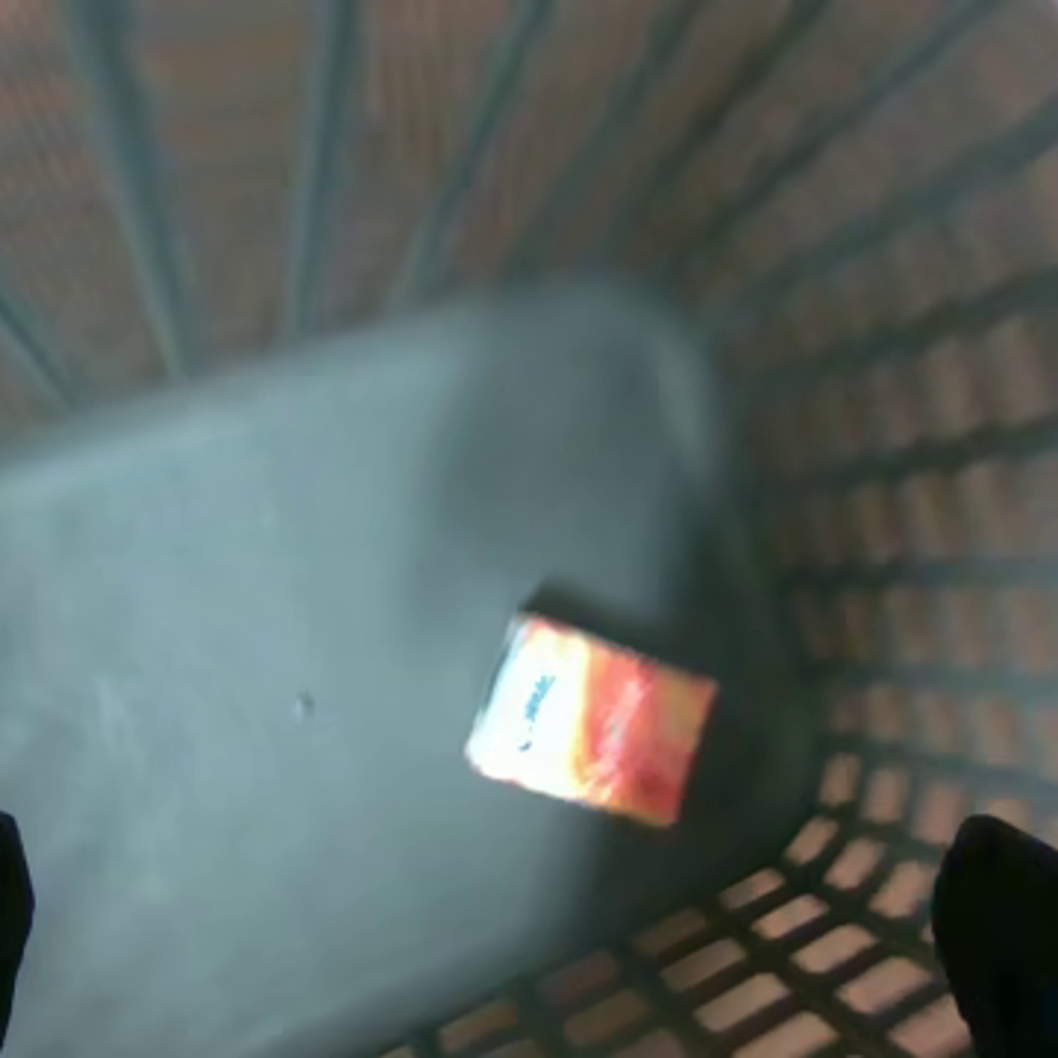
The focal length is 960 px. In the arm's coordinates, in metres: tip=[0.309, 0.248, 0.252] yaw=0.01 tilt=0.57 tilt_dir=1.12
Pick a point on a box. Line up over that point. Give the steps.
Box: pixel (592, 721)
Going straight down, the gripper lands at: (285, 660)
Offset right in the image ≈ 0.100 m
Offset up in the image ≈ -0.019 m
Image right, in the arm's axes = (cos(yaw), sin(yaw)) = (cos(0.01), sin(0.01)) = (1.000, 0.010)
Image up, in the arm's axes = (-sin(yaw), cos(yaw)) = (-0.010, 1.000)
Move = offset right * image right + offset up * image up = 0.100 * (1.000, 0.010) + (-0.019) * (-0.010, 1.000) = (0.100, -0.018) m
Goal = tip + move = (0.309, 0.248) + (0.100, -0.018) = (0.409, 0.230) m
Length of the move = sqrt(0.100^2 + (-0.018)^2) = 0.102 m
Lined up to begin with (within 0.02 m)? 0.102 >= 0.02, so no
